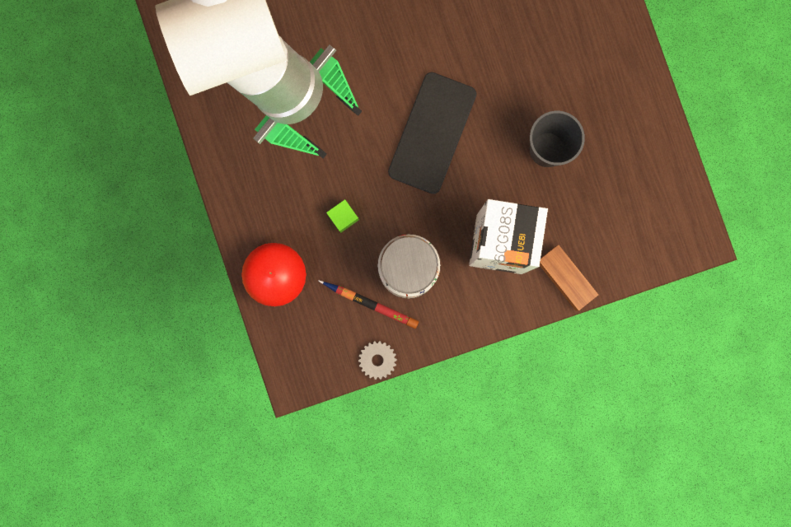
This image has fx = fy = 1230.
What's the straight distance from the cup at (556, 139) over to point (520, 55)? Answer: 0.12 m
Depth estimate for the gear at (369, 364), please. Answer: 1.63 m
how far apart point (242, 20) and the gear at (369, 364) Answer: 0.63 m
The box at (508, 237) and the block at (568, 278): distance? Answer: 0.20 m
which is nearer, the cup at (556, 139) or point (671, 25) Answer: the cup at (556, 139)
